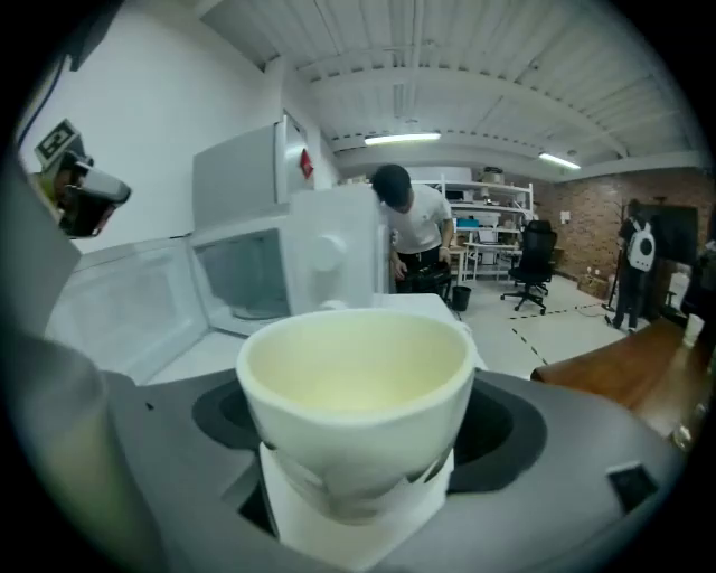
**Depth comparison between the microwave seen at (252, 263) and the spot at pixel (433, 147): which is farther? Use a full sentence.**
Between the microwave seen at (252, 263) and the spot at pixel (433, 147), the more distant from the lens is the spot at pixel (433, 147).

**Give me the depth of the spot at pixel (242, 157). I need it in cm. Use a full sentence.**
The range from the camera to the spot at pixel (242, 157) is 56.3 centimeters.

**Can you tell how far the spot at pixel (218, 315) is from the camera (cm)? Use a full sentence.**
From the viewpoint of this photo, the spot at pixel (218, 315) is 35.8 centimeters away.

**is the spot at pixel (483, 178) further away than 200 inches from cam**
no

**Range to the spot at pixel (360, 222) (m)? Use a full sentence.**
In camera coordinates, the spot at pixel (360, 222) has a depth of 0.175 meters.

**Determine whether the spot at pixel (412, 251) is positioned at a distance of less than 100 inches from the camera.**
yes

